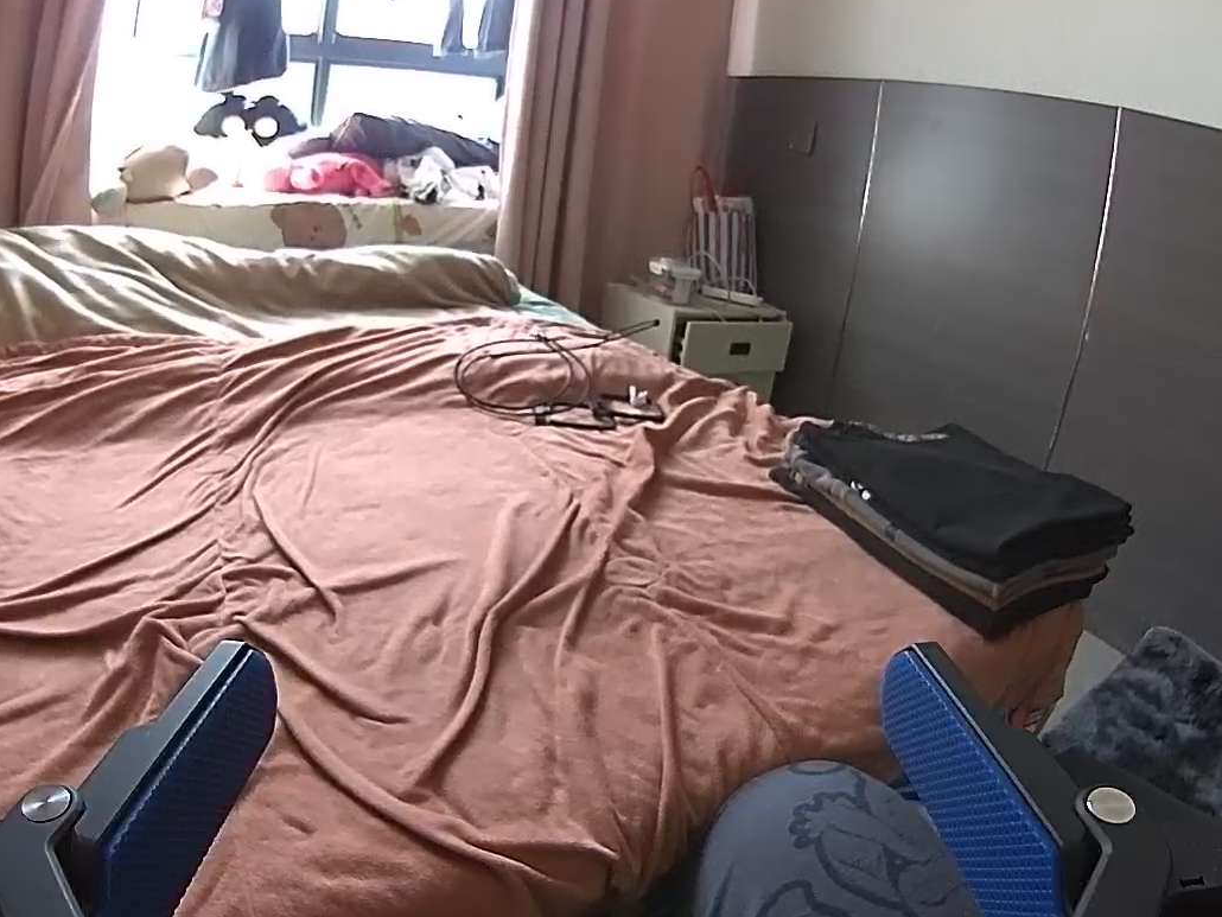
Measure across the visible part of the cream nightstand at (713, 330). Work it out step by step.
True size ≈ 55.8 cm
Opposite edges: (607, 287), (784, 359)
Size in the image = √((784 - 607)² + (359 - 287)²) = 191 px
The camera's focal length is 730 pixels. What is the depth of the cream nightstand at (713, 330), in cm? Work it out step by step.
Distance from the camera = focal length · true size / size in the image = 730 · 55.8 / 191 = 213.3 cm
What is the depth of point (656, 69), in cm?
201.8
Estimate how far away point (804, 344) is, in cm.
206.6
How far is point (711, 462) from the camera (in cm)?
91.1
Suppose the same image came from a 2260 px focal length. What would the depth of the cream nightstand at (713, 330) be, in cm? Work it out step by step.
Distance from the camera = focal length · true size / size in the image = 2260 · 55.8 / 191 = 660.3 cm
